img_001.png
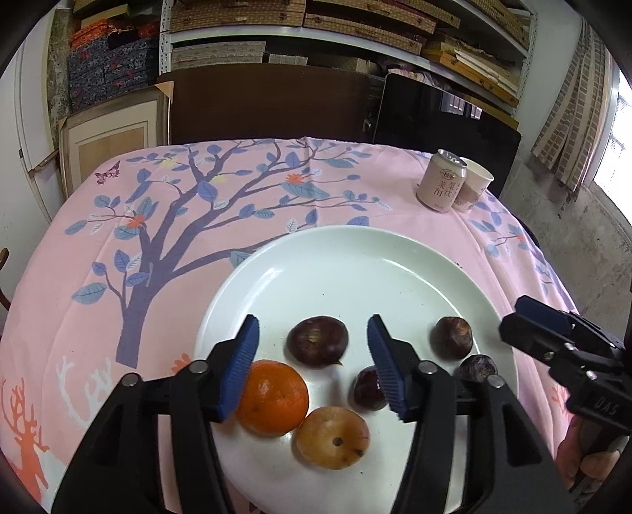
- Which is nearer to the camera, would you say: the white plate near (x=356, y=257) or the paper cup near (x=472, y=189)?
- the white plate
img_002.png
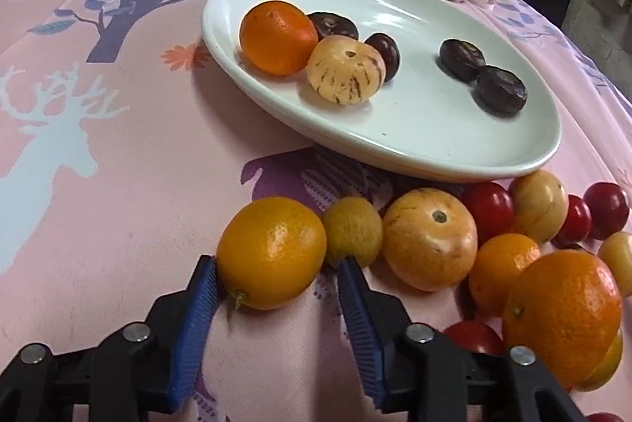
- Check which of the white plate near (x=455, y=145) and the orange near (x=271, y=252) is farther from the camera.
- the white plate
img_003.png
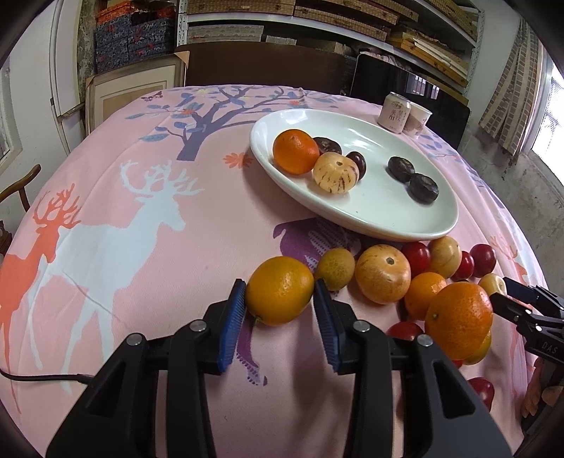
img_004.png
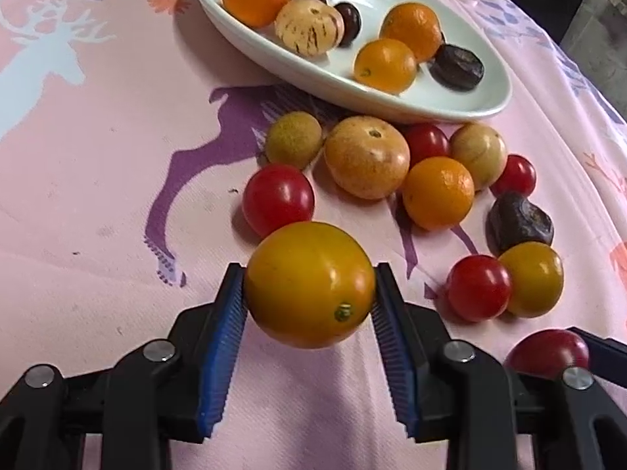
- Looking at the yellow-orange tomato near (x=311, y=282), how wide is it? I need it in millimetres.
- approximately 35 mm
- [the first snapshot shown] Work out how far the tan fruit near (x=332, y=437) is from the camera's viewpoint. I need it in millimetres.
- approximately 104 mm
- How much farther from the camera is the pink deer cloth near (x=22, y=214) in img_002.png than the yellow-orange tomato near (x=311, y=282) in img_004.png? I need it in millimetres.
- 32 mm
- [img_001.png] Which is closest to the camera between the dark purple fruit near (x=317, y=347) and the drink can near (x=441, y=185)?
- the dark purple fruit
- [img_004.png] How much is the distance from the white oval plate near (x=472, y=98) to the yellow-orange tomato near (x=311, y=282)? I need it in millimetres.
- approximately 238 mm
